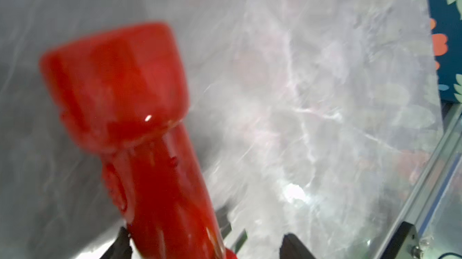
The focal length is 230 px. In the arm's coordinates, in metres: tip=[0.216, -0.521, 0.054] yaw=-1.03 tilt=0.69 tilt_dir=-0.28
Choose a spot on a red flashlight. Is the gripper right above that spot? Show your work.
Red flashlight: at (156, 195)
Spot straight below the gripper: (211, 245)
Gap right in the picture: about -0.024 m
Gap up in the picture: about 0.025 m
Picture right, in the arm's axes = (cos(yaw), sin(yaw)) = (cos(-1.03), sin(-1.03)) = (0.515, -0.857)
Picture up, in the arm's axes = (-sin(yaw), cos(yaw)) = (0.857, 0.515)
Move = gap right * picture right + gap up * picture up = -0.024 * (0.515, -0.857) + 0.025 * (0.857, 0.515) = (0.009, 0.033) m
New position = tip + move = (0.216, -0.521) + (0.009, 0.033) = (0.225, -0.488) m
Length of the move = sqrt(0.009^2 + 0.033^2) = 0.034 m
Lined up (within 0.02 m)? 0.034 >= 0.02, so no
